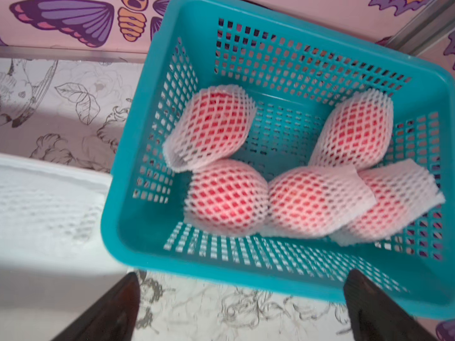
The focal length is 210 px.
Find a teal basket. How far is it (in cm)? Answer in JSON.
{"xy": [223, 41], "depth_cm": 26.2}
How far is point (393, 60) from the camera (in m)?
0.253
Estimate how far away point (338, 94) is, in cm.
30.9
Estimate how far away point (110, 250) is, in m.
0.169
